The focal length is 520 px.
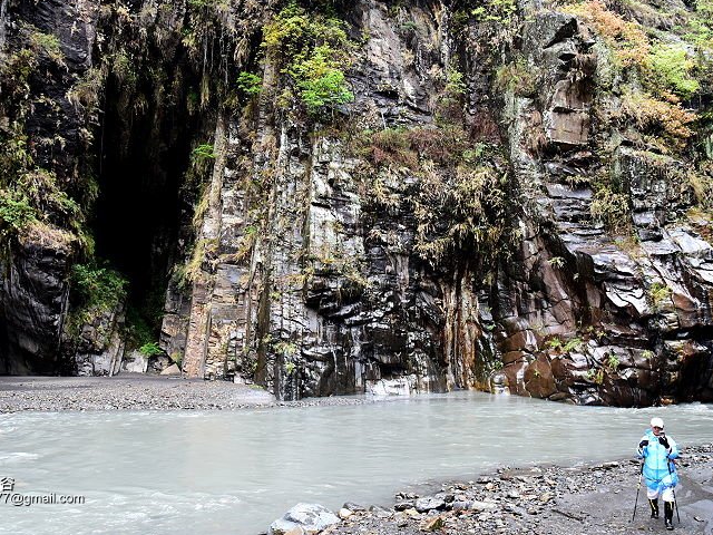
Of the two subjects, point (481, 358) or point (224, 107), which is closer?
point (481, 358)

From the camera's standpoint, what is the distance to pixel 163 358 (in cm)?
1874

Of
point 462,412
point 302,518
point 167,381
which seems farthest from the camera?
point 167,381

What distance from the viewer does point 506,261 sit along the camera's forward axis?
1668cm

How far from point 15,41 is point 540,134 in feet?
55.3

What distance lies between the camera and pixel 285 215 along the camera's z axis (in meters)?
16.1

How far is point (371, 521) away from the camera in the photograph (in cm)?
550

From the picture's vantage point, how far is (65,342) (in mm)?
16373

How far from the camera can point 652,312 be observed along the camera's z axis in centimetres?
1373

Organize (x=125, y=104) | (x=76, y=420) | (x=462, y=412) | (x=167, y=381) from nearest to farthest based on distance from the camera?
(x=76, y=420) < (x=462, y=412) < (x=167, y=381) < (x=125, y=104)

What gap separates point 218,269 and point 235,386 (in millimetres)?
4403

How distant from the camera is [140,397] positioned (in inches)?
506

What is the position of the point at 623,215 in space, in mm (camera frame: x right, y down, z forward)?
(7641, -1499, 15363)

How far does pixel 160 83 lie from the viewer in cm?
1894

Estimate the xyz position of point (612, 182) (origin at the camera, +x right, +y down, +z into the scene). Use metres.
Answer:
(7.61, -2.56, 15.93)

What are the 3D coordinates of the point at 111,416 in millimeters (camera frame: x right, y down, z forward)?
(-5312, 3225, 11026)

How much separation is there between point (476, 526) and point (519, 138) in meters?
14.3

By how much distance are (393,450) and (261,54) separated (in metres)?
15.5

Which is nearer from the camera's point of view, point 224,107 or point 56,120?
point 56,120

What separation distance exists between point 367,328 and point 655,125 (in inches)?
438

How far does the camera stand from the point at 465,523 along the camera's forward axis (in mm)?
5524

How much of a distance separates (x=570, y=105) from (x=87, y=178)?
53.5 ft

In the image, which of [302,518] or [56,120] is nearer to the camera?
[302,518]
